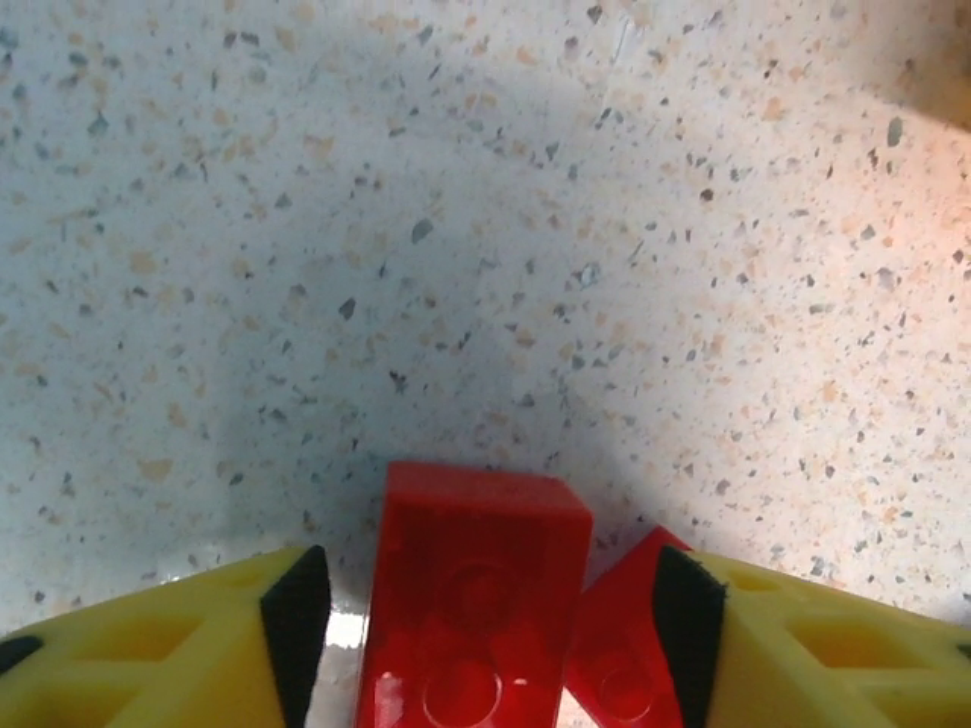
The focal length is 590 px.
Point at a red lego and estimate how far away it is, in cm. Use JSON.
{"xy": [483, 549], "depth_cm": 8.9}
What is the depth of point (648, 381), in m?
0.113
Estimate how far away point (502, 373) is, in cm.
10.9
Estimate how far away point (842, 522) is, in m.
0.123
